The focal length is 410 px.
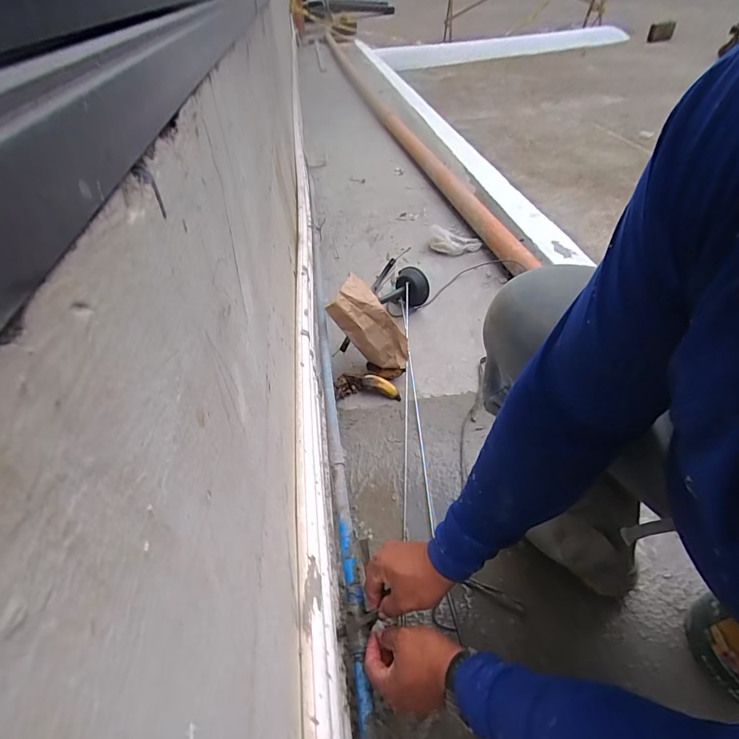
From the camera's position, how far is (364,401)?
3.292 ft

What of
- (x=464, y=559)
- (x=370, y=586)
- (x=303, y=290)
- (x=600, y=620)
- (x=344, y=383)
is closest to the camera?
(x=464, y=559)

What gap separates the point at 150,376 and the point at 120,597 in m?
0.071

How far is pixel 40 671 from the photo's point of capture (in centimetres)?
8.5

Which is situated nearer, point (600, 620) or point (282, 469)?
point (282, 469)

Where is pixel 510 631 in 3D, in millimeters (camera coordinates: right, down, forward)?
(221, 410, 643)

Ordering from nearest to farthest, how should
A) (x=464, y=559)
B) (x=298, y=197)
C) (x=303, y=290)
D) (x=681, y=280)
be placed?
(x=681, y=280)
(x=464, y=559)
(x=303, y=290)
(x=298, y=197)

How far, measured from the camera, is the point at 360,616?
1.832 feet

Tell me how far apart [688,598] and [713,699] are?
137 mm

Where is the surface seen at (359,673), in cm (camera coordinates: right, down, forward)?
(-1.3, 39.2, 52.9)

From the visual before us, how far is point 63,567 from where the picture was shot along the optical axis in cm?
9.5

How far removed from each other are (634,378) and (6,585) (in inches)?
13.36

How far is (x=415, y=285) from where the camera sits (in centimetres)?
122.0

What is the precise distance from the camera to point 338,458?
0.712 meters

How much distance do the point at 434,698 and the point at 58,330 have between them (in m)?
0.515

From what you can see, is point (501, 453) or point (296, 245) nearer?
point (501, 453)

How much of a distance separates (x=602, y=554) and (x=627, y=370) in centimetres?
43.3

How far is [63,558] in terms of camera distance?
0.313 ft

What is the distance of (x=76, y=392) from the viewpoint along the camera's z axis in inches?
4.14

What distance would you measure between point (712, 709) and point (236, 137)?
909 mm

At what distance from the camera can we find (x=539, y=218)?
1744mm

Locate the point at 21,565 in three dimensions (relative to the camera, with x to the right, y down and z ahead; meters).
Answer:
(-0.070, 0.040, 0.083)

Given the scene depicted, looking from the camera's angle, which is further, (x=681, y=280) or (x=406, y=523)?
(x=406, y=523)
